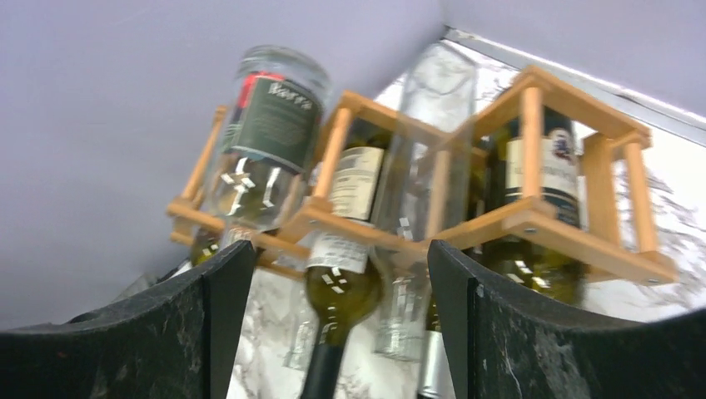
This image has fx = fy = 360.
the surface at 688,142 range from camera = 42.5 centimetres
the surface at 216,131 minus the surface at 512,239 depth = 11.5 centimetres
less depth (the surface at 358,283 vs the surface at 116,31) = the surface at 358,283
